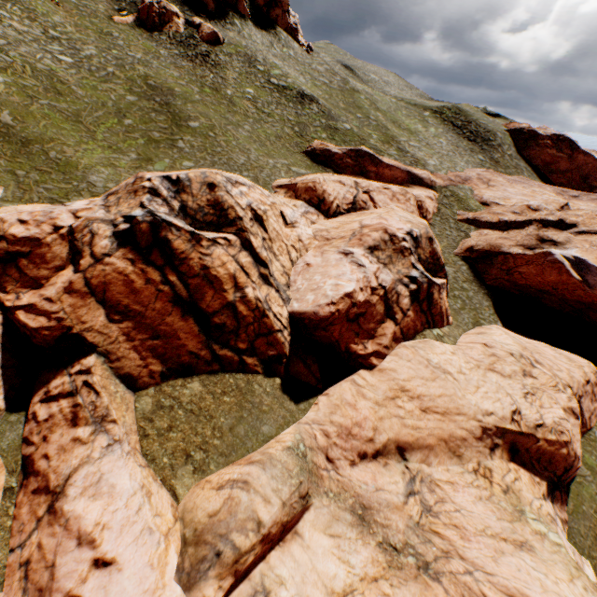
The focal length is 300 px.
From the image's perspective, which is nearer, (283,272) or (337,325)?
(337,325)

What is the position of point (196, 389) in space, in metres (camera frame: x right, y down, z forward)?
(-5.50, 4.90, 16.08)

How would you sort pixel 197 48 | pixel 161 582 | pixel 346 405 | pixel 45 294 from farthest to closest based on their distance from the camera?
pixel 197 48, pixel 346 405, pixel 45 294, pixel 161 582

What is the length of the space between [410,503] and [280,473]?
6423mm

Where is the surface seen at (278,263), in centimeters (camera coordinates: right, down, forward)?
(-138, -241, 2059)

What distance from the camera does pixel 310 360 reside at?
19.0m

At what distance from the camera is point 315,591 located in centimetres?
1137

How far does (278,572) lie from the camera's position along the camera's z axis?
11578 mm

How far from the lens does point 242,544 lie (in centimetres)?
1096

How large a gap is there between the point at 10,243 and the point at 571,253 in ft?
135

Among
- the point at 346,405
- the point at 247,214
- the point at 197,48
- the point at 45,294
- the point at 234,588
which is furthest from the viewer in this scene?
the point at 197,48

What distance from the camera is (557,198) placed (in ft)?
143

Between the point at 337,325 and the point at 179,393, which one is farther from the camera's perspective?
the point at 337,325

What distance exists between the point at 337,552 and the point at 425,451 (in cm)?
700

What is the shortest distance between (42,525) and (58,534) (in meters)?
0.78

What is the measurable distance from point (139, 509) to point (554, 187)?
221ft

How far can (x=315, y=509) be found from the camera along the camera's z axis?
13.8m

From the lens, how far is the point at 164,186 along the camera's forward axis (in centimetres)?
1739

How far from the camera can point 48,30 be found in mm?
32875

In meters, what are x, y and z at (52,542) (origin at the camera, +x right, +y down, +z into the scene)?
(-8.84, 8.77, 10.73)

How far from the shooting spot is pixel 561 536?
14.7 metres

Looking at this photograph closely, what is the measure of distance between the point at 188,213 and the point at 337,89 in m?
49.0

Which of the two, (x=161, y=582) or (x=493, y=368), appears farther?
(x=493, y=368)
